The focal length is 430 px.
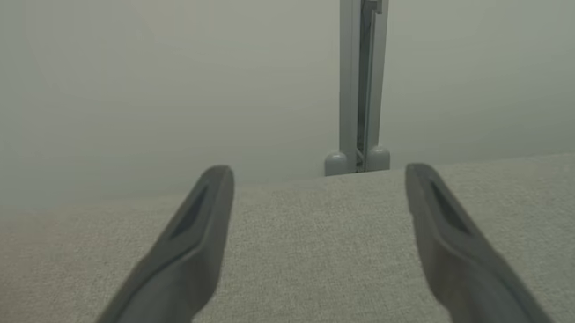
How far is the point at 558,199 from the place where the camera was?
1.219 ft

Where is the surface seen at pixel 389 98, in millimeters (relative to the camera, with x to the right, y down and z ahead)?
(169, -105, 702)

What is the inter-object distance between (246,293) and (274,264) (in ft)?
0.11

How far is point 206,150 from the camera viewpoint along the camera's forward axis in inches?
28.06

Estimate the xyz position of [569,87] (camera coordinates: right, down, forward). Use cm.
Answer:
(48.5, -12.7, 69.7)

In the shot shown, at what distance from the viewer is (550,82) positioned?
0.69m

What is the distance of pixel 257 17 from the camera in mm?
612

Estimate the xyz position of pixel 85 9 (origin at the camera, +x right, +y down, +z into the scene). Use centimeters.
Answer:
(-26.8, -20.4, 59.2)

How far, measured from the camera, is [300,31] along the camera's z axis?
626 millimetres

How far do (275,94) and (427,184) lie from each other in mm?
590

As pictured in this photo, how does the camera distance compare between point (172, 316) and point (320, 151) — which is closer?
point (172, 316)

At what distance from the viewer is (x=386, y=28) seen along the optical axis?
2.102 feet

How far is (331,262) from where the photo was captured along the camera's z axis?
0.32 meters

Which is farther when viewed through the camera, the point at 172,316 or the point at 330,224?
the point at 330,224

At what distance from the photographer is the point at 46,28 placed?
602 millimetres

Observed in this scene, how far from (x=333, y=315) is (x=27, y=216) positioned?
1.032 ft

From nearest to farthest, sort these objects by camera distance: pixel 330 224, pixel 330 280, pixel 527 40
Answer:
pixel 330 280 < pixel 330 224 < pixel 527 40

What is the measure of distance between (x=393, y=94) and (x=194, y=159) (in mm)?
342

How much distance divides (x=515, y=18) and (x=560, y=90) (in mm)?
164

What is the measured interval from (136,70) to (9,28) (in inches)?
6.61

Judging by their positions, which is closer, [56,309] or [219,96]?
[56,309]

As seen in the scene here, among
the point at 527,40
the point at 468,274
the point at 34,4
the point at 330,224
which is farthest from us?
the point at 527,40

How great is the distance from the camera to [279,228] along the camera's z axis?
36.7cm
